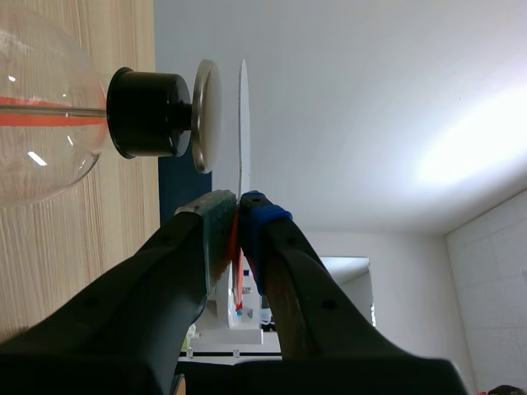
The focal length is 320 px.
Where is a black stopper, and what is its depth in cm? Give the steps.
Pixel: (149, 107)
Opposite edges: (149, 72), (149, 155)
Apparent size = 155 - 72 = 83 px
Real size ≈ 3.5 cm
Distance from the camera = focal length · real size / apparent size = 320 · 3.5 / 83 = 13.5 cm
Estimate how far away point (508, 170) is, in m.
1.772
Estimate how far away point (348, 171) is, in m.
1.854
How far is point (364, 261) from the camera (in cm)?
263.9
